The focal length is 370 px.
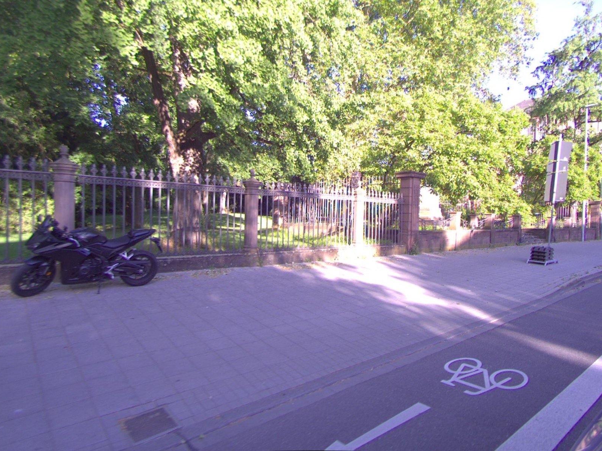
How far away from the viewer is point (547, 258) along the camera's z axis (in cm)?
1123

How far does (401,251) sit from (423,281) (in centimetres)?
427

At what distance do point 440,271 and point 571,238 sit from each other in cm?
1915

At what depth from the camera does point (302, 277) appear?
25.3ft

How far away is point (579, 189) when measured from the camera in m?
22.7

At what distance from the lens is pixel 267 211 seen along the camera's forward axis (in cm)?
910

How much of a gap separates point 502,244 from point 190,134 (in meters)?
14.3

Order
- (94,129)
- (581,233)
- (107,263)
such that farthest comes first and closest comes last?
(581,233)
(94,129)
(107,263)

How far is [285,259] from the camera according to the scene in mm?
9423

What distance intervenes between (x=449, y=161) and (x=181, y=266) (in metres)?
9.76

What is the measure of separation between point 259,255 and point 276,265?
0.47 meters

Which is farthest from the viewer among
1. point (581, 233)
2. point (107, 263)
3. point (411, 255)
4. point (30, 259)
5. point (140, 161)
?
point (581, 233)

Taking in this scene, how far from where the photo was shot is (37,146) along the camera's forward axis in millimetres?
19384

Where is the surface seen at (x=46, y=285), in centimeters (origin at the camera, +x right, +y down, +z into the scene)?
(-384, 87, 583)

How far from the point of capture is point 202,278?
23.5 ft

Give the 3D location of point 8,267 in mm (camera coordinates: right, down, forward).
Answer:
(-4656, 637, 6169)

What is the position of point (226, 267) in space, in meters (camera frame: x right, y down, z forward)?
(-1.63, 0.89, 8.32)

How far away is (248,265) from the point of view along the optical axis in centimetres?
866

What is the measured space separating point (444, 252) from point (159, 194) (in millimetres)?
9457

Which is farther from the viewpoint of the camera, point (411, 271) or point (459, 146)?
point (459, 146)

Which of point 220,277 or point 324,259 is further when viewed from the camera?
point 324,259

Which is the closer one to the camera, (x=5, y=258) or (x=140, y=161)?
(x=5, y=258)

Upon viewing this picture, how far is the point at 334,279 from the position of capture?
304 inches
